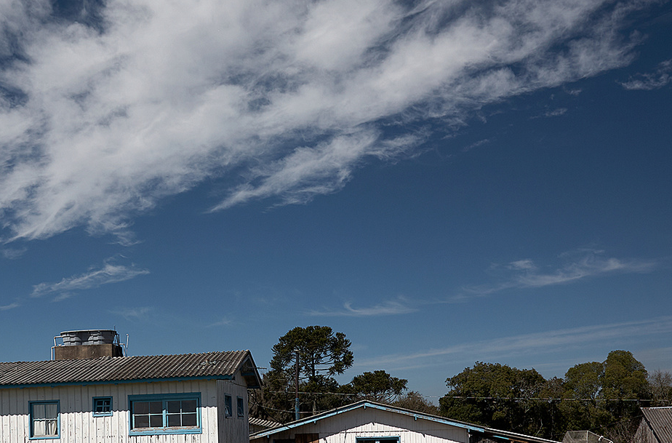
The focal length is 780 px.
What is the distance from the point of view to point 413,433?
3453cm

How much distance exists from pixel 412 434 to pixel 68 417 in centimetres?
1494

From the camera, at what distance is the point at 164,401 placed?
28.4m

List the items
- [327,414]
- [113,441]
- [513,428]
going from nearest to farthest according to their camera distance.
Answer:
[113,441] < [327,414] < [513,428]

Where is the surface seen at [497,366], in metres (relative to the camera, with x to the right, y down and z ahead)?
(15.61, 14.33, 77.47)

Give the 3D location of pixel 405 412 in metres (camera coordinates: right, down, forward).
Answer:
(3.04, 8.57, 34.86)

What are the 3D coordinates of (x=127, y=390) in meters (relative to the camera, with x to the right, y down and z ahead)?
(-7.81, 6.39, 28.32)

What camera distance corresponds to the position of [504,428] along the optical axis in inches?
3016

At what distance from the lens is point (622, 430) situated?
264 feet

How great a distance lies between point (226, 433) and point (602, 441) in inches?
1039

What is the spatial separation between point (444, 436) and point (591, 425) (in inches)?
2043

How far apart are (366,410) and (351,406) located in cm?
84

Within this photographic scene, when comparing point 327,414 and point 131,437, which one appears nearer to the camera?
point 131,437

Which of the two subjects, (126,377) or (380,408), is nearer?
(126,377)

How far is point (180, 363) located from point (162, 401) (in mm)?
1769

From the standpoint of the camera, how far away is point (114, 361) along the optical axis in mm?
30846

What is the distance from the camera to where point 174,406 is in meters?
28.4

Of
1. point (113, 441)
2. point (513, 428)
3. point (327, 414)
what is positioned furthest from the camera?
point (513, 428)

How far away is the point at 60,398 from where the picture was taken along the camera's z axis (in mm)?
28331

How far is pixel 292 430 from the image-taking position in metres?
35.6

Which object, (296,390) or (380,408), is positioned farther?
(296,390)

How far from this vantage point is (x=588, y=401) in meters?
81.9

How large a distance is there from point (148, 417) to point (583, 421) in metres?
62.7
